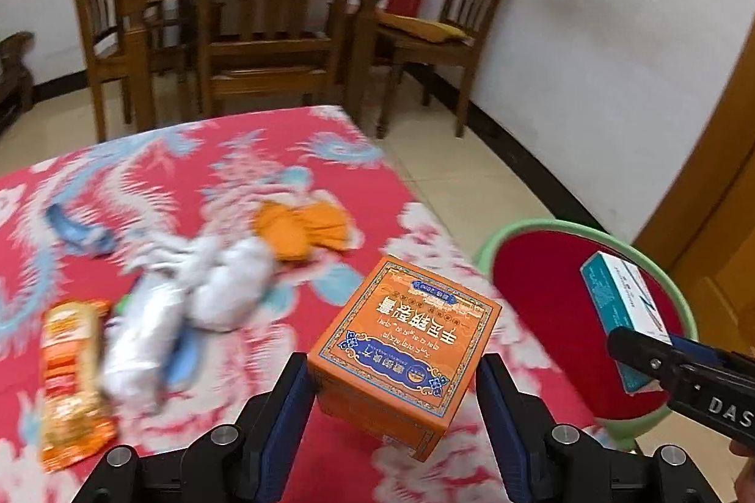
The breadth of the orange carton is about 4 centimeters.
